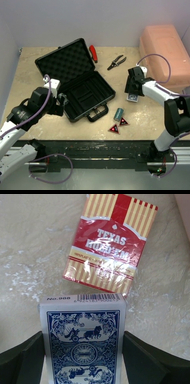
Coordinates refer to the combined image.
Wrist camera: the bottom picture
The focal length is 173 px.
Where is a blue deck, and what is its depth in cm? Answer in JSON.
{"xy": [82, 329], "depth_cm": 12.4}
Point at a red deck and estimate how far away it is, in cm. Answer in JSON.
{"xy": [110, 245], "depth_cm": 16.0}
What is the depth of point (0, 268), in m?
0.180
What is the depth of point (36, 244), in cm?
17.8
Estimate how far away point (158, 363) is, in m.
0.072
